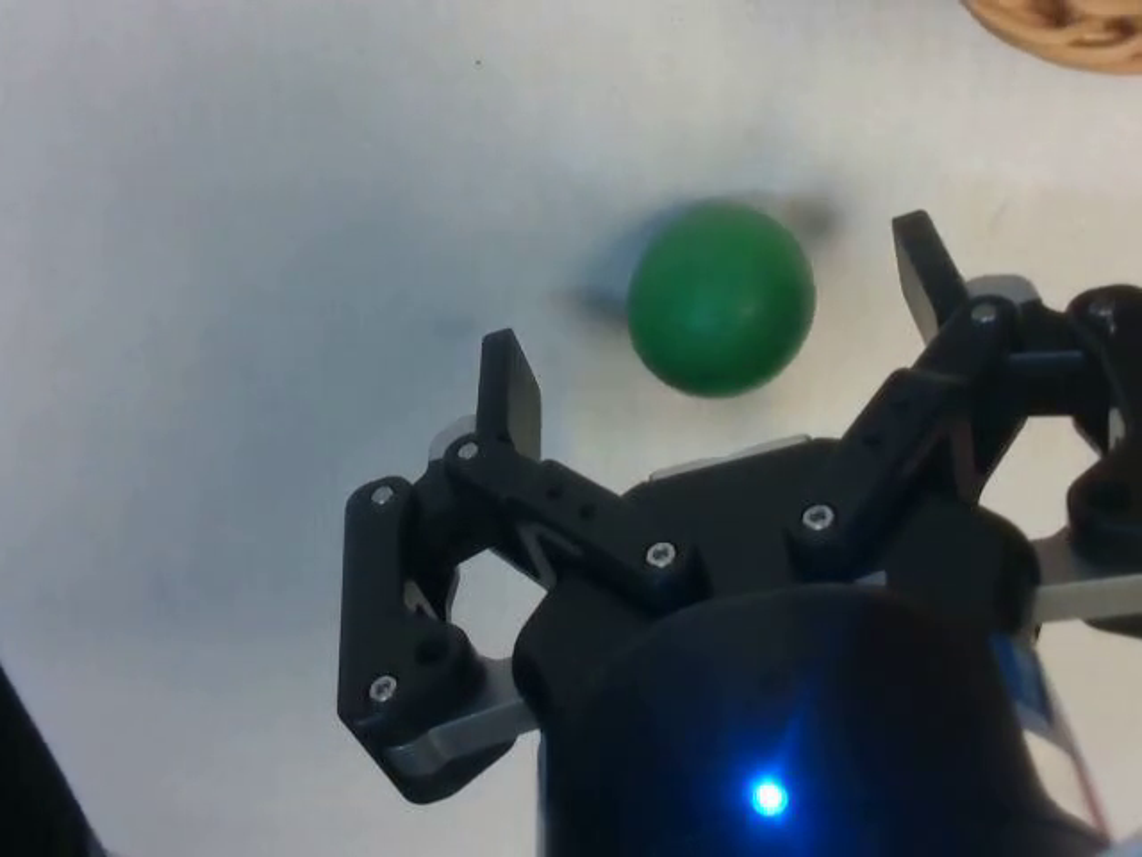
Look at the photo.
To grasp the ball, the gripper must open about 4 cm.
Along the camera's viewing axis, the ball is 23 cm out.
